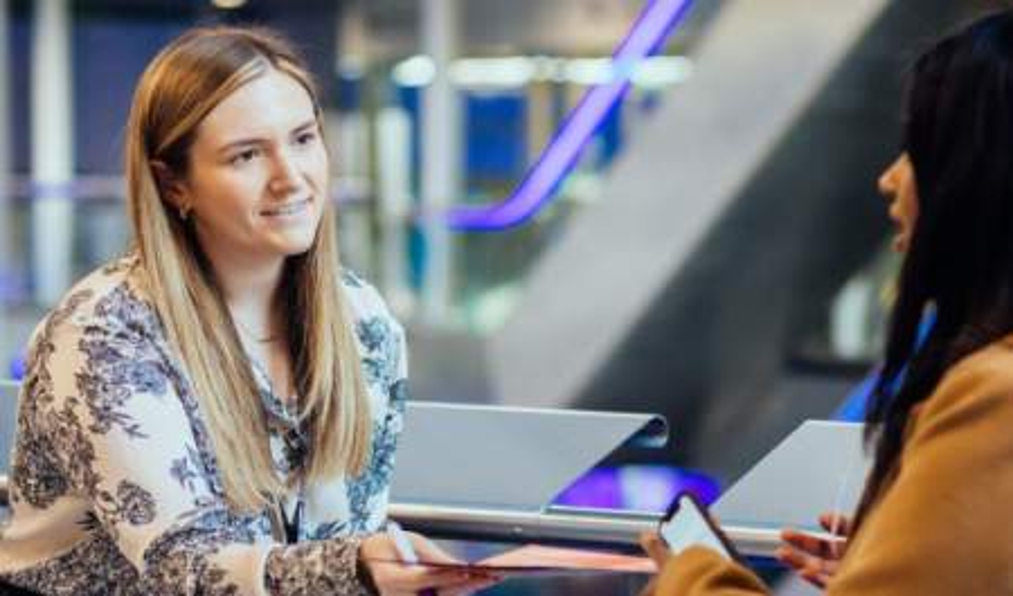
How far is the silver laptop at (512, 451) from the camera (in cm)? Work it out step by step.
Edges: (398, 445), (664, 445)
Real size ≈ 30.1 cm
Apparent size = 664 − 398 = 266 px
Focal length ≈ 2790 px
Distance = focal length × real size / apparent size = 2790 × 30.1 / 266 = 315.7 cm
